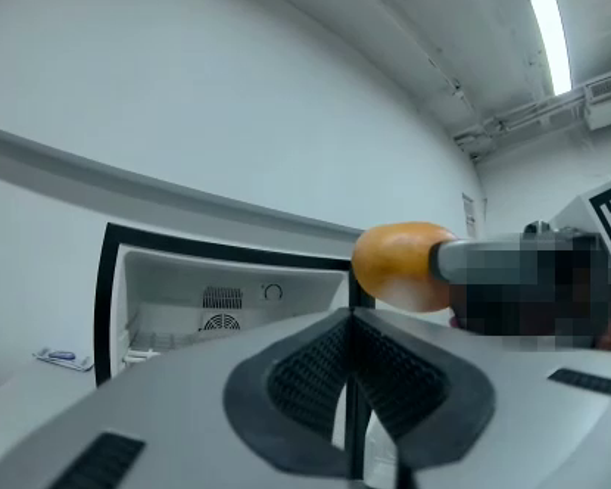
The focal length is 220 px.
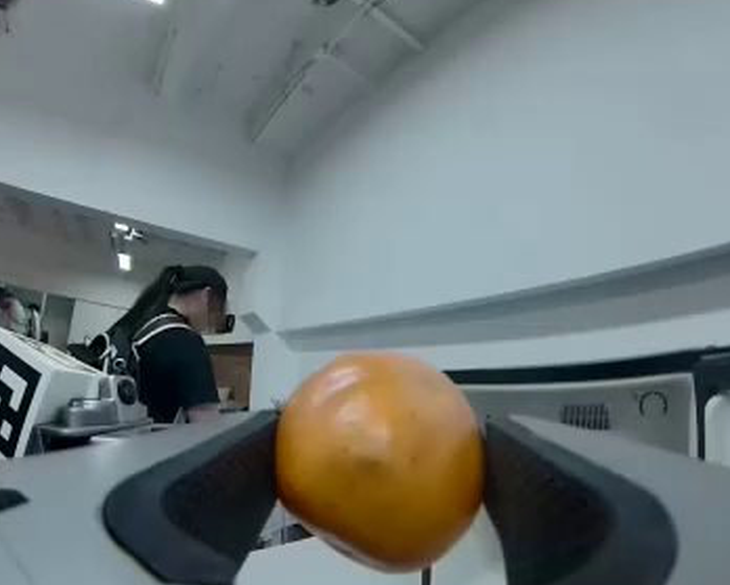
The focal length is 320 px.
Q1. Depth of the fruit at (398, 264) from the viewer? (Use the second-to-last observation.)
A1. About 13.3 centimeters

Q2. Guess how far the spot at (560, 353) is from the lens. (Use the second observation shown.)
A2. About 96.8 centimeters

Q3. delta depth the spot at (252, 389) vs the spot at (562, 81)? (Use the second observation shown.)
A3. About 153.0 centimeters

